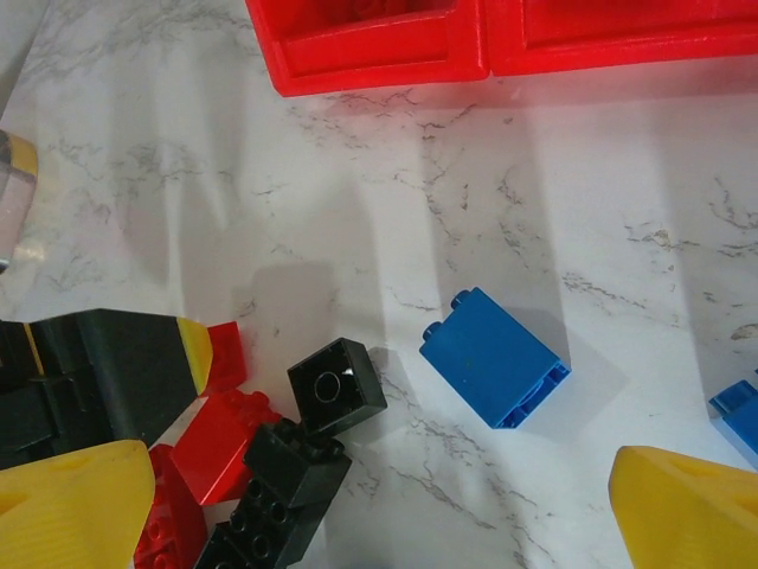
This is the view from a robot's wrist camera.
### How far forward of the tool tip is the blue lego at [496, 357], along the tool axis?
Approximately 2.5 inches.

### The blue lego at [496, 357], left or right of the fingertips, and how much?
1.5 inches right.

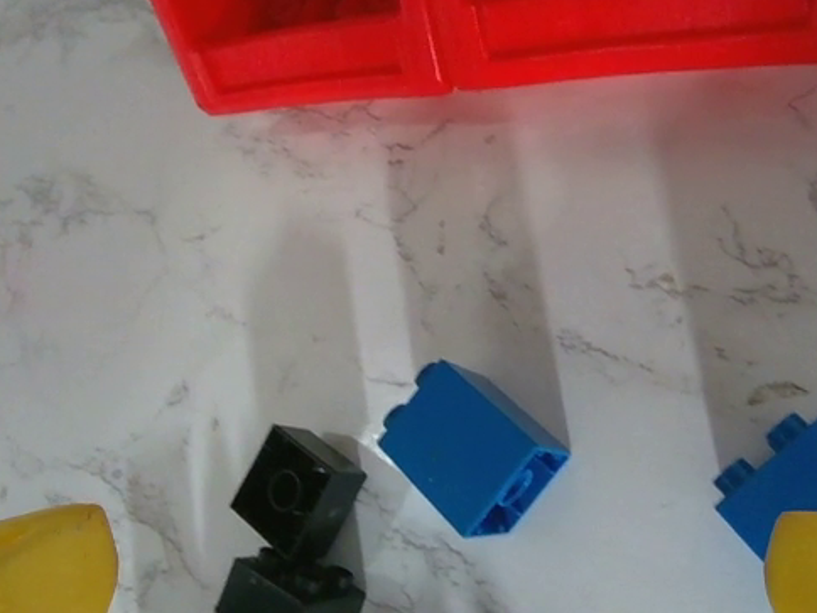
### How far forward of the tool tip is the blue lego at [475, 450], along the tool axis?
Approximately 2.9 inches.

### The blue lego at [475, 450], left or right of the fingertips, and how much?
0.3 inches right.

